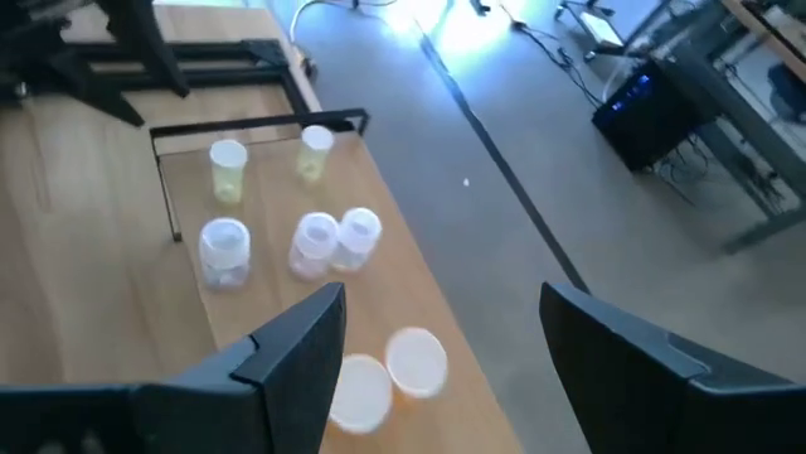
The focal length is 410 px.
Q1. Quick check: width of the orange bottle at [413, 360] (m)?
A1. 0.045 meters

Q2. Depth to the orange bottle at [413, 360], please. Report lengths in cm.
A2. It's about 27.9 centimeters away.

